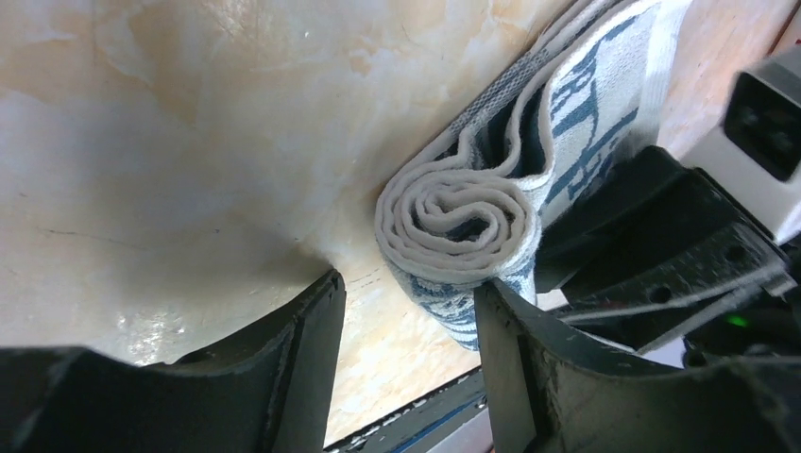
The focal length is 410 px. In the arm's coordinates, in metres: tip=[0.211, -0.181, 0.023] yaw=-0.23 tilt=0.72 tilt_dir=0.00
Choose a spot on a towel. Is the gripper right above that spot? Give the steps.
Towel: pixel (563, 118)
Spot straight below the gripper: (407, 279)
Gap right in the image: about 0.076 m
Gap up in the image: about 0.041 m
Image right, in the arm's axes = (cos(yaw), sin(yaw)) = (cos(-0.23), sin(-0.23)) = (0.974, -0.228)
Image up, in the arm's axes = (-sin(yaw), cos(yaw)) = (0.228, 0.974)
Move = gap right * image right + gap up * image up = 0.076 * (0.974, -0.228) + 0.041 * (0.228, 0.974) = (0.083, 0.023) m
Goal = tip + move = (0.211, -0.181) + (0.083, 0.023) = (0.294, -0.158) m
Distance to move = sqrt(0.083^2 + 0.023^2) = 0.086 m
Lined up (within 0.02 m)? 0.086 >= 0.02, so no
